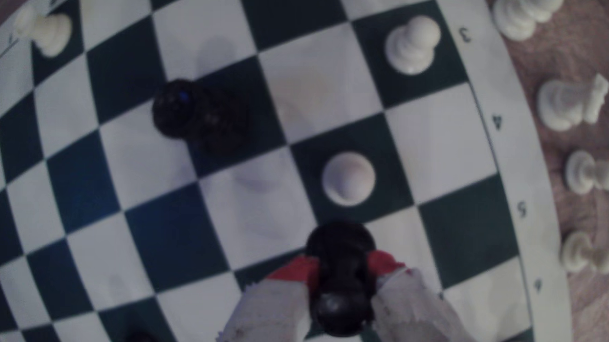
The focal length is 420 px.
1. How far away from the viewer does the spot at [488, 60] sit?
In camera coordinates, the spot at [488, 60] has a depth of 5.9 inches.
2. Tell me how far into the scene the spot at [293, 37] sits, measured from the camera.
Along the camera's viewing axis, the spot at [293, 37] is 6.0 inches out.
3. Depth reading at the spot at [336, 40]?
The camera sees the spot at [336, 40] at a depth of 6.0 inches.
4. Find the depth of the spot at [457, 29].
By my estimate, the spot at [457, 29] is 5.9 inches from the camera.
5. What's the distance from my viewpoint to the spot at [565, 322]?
The spot at [565, 322] lies at roughly 6.0 inches from the camera.
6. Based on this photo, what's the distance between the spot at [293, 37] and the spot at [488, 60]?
The spot at [293, 37] and the spot at [488, 60] sit about 3.1 inches from each other.
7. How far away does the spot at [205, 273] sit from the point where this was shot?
Along the camera's viewing axis, the spot at [205, 273] is 6.2 inches out.
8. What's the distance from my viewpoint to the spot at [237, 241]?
The camera depth at the spot at [237, 241] is 6.1 inches.
